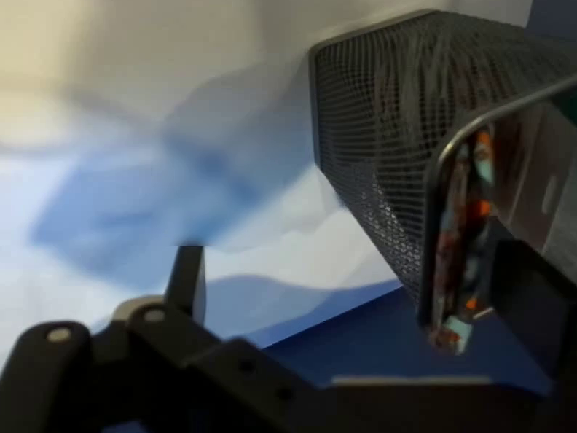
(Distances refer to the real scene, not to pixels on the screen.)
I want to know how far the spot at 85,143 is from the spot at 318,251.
About 15.1 cm, straight-line.

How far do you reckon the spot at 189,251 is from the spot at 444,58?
It comes to 11.9 cm.

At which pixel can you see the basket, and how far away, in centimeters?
383,112, 18.7 cm

